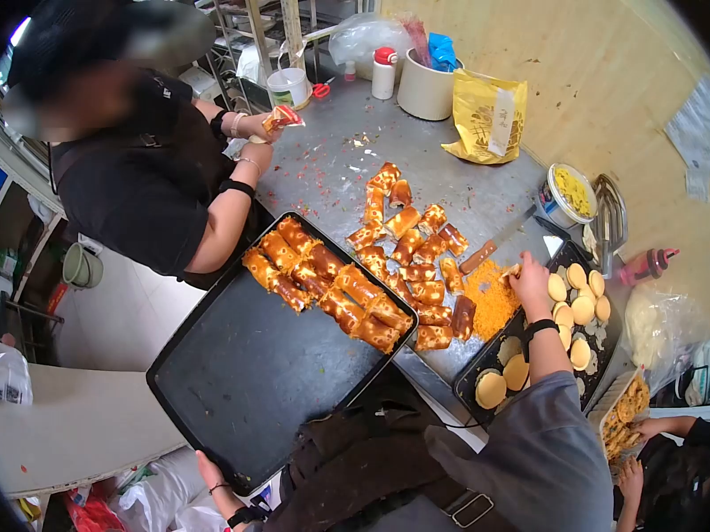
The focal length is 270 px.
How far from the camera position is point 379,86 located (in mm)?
770

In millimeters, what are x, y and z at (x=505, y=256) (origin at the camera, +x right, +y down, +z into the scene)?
(398, -28, 648)

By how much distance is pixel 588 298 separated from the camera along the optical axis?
1.868ft

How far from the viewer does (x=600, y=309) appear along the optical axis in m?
0.58

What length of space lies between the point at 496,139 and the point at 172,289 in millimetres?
1801

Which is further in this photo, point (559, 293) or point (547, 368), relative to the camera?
point (559, 293)

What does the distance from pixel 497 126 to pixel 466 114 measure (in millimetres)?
88

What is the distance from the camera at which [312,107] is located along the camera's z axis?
31.66 inches

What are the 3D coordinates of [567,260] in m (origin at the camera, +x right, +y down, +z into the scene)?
(0.634, -0.023, 0.635)

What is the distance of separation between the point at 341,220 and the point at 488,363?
1.610 ft

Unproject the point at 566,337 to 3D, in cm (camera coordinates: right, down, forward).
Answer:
(56.8, 18.6, 55.3)

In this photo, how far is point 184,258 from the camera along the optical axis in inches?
15.09

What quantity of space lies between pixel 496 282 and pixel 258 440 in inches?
26.53

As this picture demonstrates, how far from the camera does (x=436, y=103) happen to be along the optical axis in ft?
2.40

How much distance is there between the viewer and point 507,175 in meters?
0.73

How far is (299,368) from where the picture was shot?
0.54 meters

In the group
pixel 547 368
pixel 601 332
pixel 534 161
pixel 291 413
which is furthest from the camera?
pixel 534 161

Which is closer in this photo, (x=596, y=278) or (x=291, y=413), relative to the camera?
(x=291, y=413)

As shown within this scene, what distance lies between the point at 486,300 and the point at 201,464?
29.86 inches

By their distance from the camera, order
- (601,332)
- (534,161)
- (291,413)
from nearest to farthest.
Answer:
(291,413) → (601,332) → (534,161)

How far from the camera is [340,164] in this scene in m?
0.72

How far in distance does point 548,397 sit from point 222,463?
0.67 m

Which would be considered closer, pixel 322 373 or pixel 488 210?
pixel 322 373
